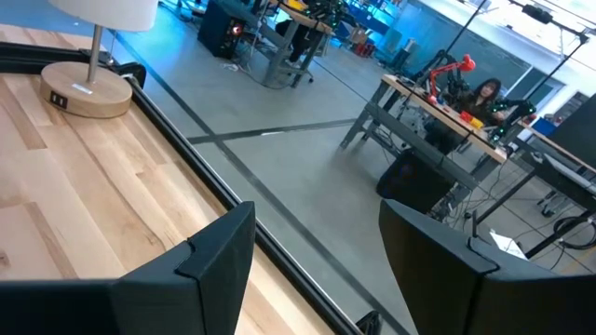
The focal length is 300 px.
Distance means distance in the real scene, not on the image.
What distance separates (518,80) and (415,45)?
137.0 centimetres

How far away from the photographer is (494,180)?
3656 millimetres

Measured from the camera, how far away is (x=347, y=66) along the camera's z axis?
4928mm

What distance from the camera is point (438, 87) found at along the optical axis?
2.897 meters

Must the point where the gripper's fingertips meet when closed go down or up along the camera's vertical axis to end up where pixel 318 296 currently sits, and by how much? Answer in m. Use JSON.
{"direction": "down", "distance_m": 0.178}

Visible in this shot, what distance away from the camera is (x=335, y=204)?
92.05 inches

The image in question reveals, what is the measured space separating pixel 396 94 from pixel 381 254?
1.749 metres

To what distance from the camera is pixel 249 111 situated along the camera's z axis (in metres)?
2.851

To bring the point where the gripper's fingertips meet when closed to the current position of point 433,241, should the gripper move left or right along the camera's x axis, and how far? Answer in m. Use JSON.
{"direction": "right", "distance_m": 0.023}

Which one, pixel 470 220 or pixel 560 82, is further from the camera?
pixel 560 82

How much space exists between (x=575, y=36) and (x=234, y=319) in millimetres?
3613

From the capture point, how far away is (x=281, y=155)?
250.2 cm

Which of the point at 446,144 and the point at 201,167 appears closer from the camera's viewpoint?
the point at 201,167

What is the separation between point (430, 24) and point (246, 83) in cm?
268.1

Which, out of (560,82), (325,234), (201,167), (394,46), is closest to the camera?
(201,167)

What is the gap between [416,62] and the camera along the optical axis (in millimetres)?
4270

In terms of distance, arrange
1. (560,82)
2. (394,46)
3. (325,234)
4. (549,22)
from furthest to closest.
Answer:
(394,46) → (560,82) → (549,22) → (325,234)

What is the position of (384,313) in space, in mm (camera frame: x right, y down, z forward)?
(498, 842, 1717)

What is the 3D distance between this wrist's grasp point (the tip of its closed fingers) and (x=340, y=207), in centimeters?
225.6

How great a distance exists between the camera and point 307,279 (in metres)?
0.466

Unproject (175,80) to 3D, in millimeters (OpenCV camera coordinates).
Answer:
(-1063, -745, 2652)

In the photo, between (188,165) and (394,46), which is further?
(394,46)

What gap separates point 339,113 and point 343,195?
1759 millimetres

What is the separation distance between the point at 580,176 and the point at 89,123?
10.805 feet

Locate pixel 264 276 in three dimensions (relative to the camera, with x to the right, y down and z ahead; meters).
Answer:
(-0.048, 0.167, 0.454)

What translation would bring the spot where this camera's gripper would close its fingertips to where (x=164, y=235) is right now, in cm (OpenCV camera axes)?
(-19.7, 8.1, 31.7)

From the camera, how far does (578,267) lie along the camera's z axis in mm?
3161
